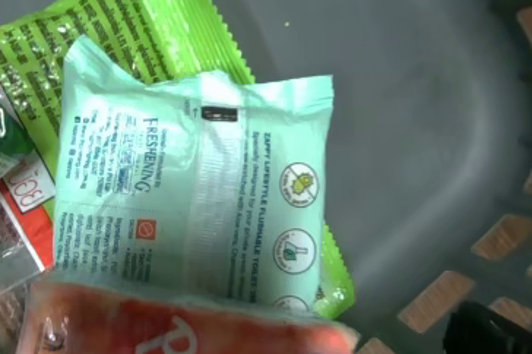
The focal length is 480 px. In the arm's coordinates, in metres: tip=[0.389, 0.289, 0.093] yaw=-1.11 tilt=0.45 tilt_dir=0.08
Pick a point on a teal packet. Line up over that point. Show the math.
Teal packet: pixel (189, 205)
Spot straight below the gripper: (193, 292)
Offset right in the image ≈ -0.001 m
Offset up in the image ≈ 0.022 m
Image right, in the arm's axes = (cos(yaw), sin(yaw)) = (cos(-1.11), sin(-1.11)) = (0.445, -0.896)
Image up, in the arm's axes = (-sin(yaw), cos(yaw)) = (0.896, 0.445)
Move = offset right × image right + offset up × image up = -0.001 × (0.445, -0.896) + 0.022 × (0.896, 0.445) = (0.019, 0.011) m
Goal = tip + move = (0.389, 0.289) + (0.019, 0.011) = (0.408, 0.300) m
Length of the move = √(0.019² + 0.011²) = 0.022 m
Lined up to begin with (within 0.02 m)? 0.022 ≥ 0.02, so no
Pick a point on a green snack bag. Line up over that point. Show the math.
Green snack bag: pixel (143, 10)
Spot straight below the gripper: (193, 292)
Offset right in the image ≈ -0.011 m
Offset up in the image ≈ 0.078 m
Image right, in the arm's axes = (cos(yaw), sin(yaw)) = (cos(-1.11), sin(-1.11)) = (0.445, -0.896)
Image up, in the arm's axes = (-sin(yaw), cos(yaw)) = (0.896, 0.445)
Move = offset right × image right + offset up × image up = -0.011 × (0.445, -0.896) + 0.078 × (0.896, 0.445) = (0.065, 0.045) m
Goal = tip + move = (0.389, 0.289) + (0.065, 0.045) = (0.454, 0.334) m
Length of the move = √(0.065² + 0.045²) = 0.079 m
Lined up to begin with (within 0.02 m)? 0.079 ≥ 0.02, so no
